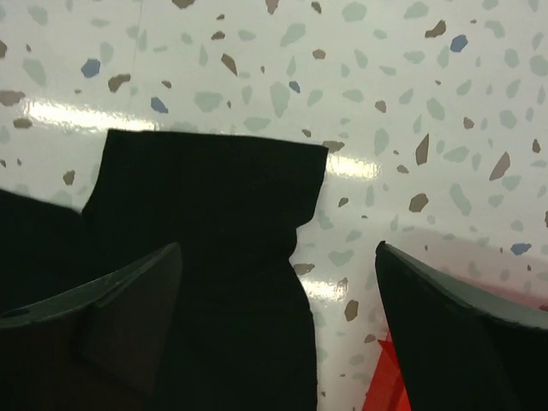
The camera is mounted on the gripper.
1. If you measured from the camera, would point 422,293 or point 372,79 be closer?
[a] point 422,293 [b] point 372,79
[a] point 422,293
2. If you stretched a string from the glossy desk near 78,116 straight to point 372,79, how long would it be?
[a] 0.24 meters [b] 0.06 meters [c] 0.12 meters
[a] 0.24 meters
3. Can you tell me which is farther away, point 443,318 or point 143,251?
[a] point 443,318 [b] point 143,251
[b] point 143,251
